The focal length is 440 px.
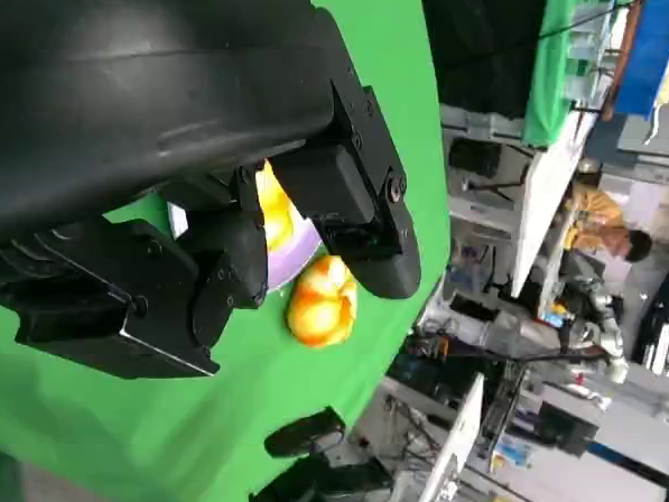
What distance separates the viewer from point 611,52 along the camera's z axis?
2.776 feet

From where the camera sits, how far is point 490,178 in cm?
217.5

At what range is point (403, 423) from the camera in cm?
259.5

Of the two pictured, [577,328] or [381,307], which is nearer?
[381,307]

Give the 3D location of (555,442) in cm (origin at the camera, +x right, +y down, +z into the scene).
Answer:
(108.3, 94.2, 213.3)

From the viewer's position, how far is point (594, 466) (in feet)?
6.950

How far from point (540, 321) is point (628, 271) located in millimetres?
2355

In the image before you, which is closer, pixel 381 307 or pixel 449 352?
pixel 381 307

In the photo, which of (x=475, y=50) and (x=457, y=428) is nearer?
(x=475, y=50)

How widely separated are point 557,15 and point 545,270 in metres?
1.544

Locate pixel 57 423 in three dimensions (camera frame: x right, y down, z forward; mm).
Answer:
(-178, 111, 285)

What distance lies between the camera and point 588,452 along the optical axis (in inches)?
84.76

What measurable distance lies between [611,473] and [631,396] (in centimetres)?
55.5

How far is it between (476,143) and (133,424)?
83.28 inches

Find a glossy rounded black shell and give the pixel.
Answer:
(135, 78)

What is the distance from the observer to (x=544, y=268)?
2084mm

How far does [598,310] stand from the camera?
5.870 ft

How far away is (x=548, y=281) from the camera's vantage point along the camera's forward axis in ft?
6.688
